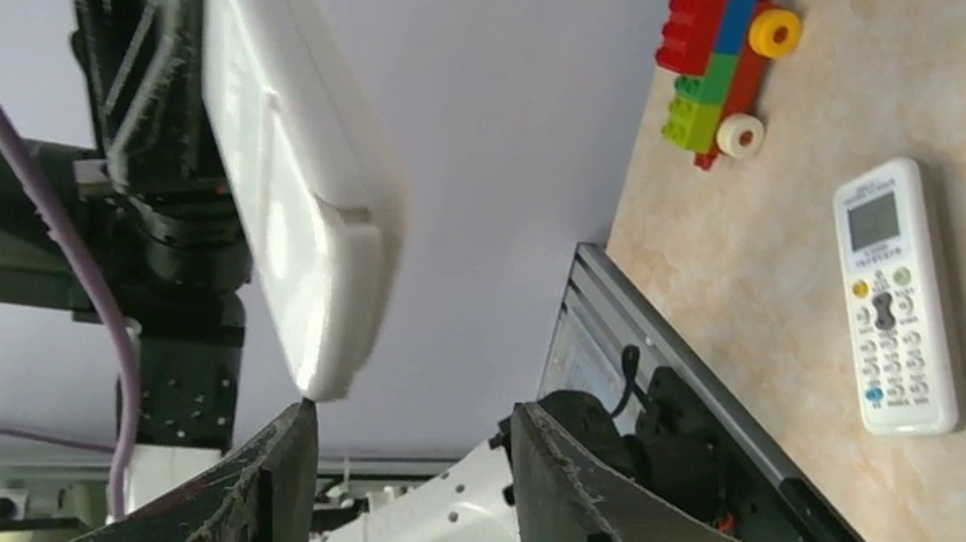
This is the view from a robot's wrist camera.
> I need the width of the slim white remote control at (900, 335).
0.043 m
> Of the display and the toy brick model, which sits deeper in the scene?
the toy brick model
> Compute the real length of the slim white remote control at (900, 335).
0.130 m
